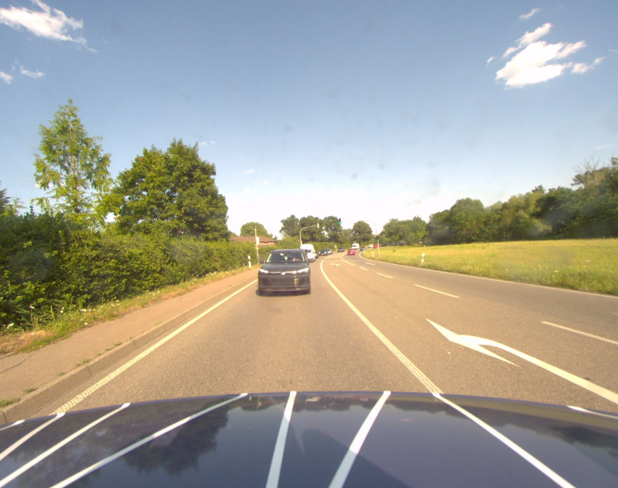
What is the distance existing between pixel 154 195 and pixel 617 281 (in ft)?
75.9

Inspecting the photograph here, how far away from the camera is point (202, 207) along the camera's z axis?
19381 millimetres

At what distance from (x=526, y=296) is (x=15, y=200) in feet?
62.2

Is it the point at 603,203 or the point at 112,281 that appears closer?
the point at 112,281

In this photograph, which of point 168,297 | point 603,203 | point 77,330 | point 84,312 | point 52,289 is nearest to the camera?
point 77,330

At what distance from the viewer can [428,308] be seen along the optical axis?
7.46 meters

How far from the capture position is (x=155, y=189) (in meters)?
21.7

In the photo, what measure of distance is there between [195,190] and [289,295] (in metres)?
14.3

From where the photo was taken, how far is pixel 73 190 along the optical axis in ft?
40.8

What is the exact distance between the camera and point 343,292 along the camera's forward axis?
1074 centimetres

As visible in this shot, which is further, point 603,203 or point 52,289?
point 603,203

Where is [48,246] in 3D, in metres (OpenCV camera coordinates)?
(-5.61, 0.06, 5.64)

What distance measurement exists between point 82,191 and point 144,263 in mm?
7063

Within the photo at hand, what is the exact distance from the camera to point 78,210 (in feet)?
40.5

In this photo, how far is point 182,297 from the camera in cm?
954

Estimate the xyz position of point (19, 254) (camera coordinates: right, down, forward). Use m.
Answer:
(-5.16, 0.19, 4.64)

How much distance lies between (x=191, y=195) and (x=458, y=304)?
58.6 feet

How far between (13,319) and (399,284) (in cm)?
1233

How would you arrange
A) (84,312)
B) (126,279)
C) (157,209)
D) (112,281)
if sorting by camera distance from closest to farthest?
1. (84,312)
2. (112,281)
3. (126,279)
4. (157,209)

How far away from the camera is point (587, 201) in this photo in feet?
169

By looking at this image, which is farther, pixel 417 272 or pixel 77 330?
pixel 417 272

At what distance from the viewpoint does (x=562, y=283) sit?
32.6ft

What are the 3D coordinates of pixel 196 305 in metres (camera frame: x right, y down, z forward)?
(-3.36, 1.82, 8.02)
